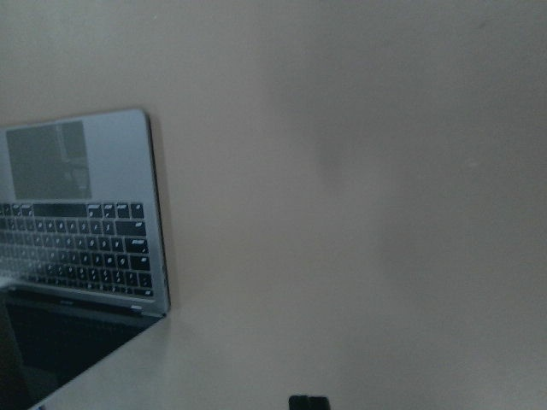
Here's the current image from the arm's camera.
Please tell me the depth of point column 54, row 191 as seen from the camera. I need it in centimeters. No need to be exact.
46
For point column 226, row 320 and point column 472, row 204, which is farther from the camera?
point column 226, row 320
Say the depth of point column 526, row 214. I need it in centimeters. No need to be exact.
26
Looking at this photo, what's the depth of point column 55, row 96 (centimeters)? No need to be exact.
44
